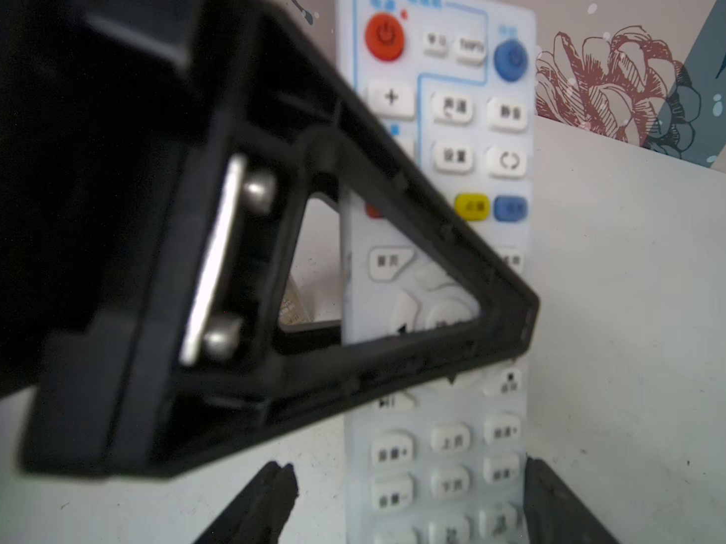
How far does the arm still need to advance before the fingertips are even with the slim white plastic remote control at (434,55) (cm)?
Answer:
For the fingertips to be even with the slim white plastic remote control at (434,55), the arm must advance 2.6cm.
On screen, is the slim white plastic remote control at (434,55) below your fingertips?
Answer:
No.
